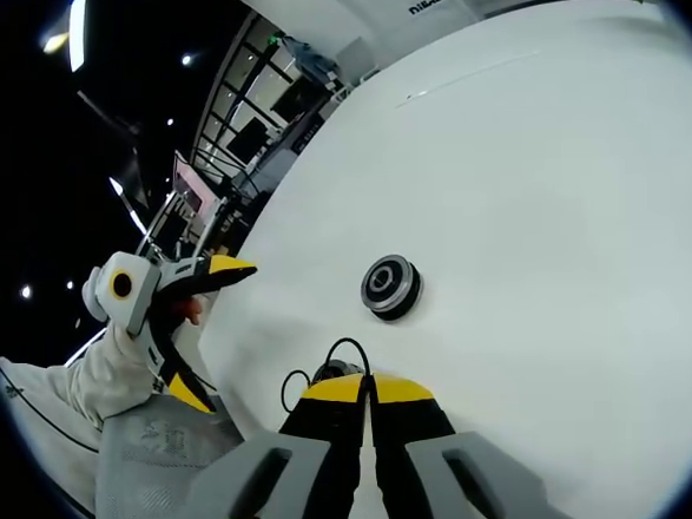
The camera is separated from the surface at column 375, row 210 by 0.260 m.
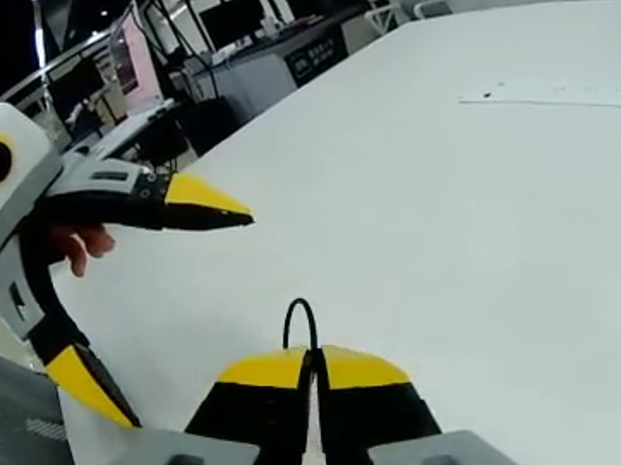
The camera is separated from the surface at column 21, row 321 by 0.143 m.
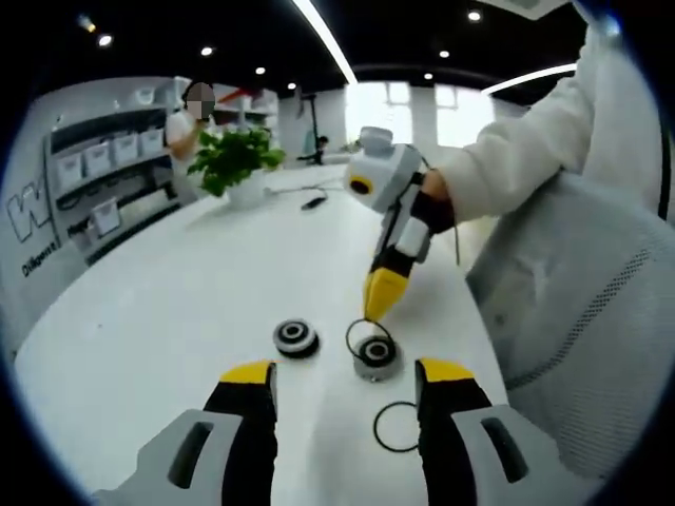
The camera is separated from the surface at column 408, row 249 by 0.188 m.
